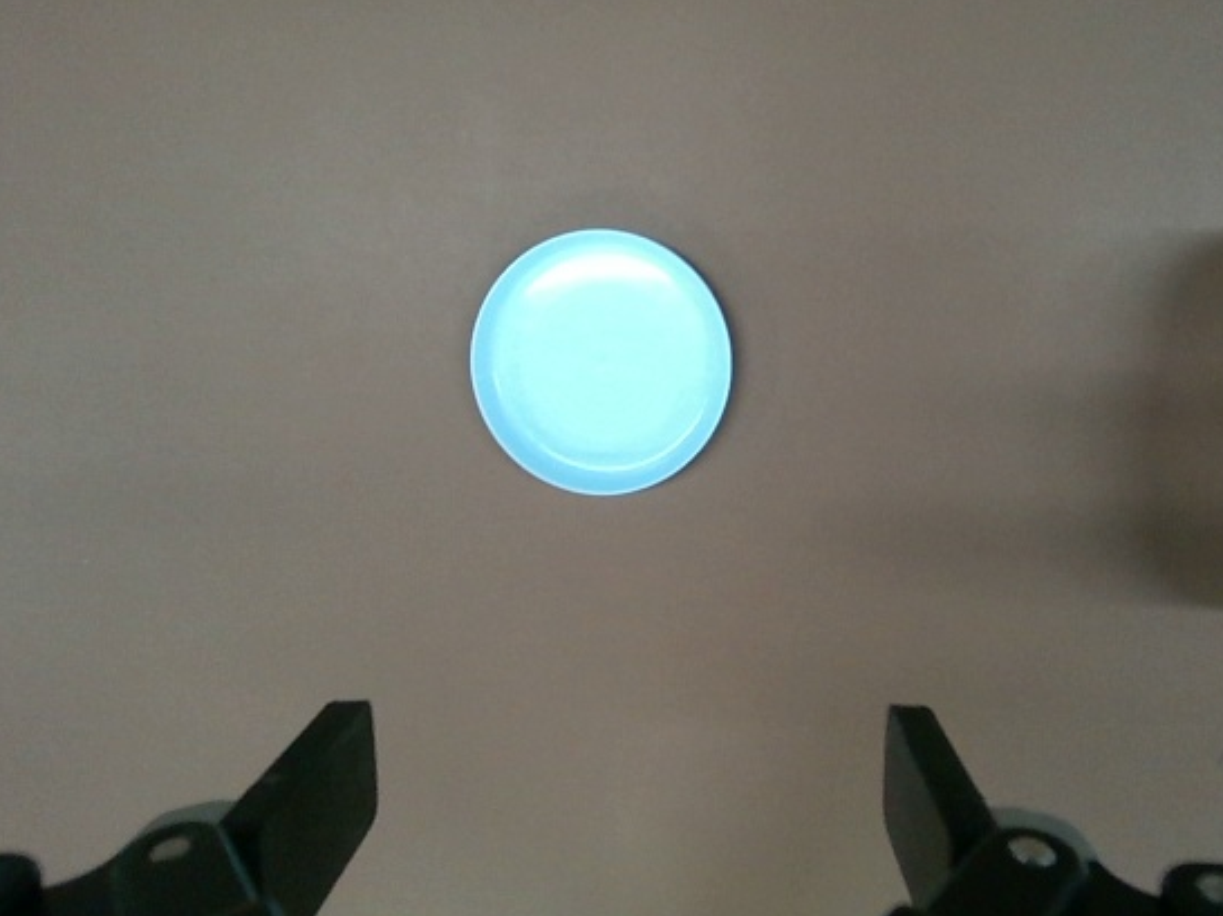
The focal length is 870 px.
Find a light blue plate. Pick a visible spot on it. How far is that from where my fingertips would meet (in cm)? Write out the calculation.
Where the fingertips would meet: pixel (629, 754), depth ~ 16.4 cm
Light blue plate: pixel (599, 337), depth ~ 61.7 cm
Forward = object depth - fingertip depth = 61.7 - 16.4 = 45.3 cm
Right of the fingertips ~ -5.0 cm
Down from the fingertips ~ -12.5 cm
Straight-line distance = sqrt(forward**2 + right**2 + down**2) = sqrt(45.3**2 + (-5.0)**2 + (-12.5)**2) = 47.3 cm
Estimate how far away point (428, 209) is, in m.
0.623
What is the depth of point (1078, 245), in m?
0.576
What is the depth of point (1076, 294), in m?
0.581
